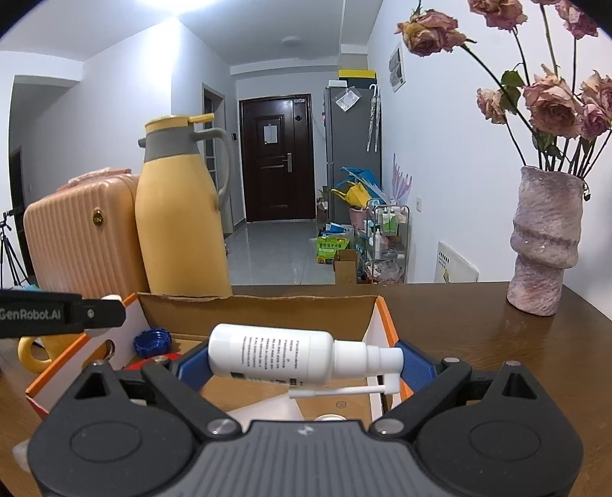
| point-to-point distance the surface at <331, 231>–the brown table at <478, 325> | 252.2 centimetres |
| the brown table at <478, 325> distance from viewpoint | 36.7 centimetres |
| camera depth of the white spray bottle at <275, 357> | 11.7 centimetres |
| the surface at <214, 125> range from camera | 345.5 centimetres |
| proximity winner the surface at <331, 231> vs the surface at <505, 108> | The surface at <505, 108> |
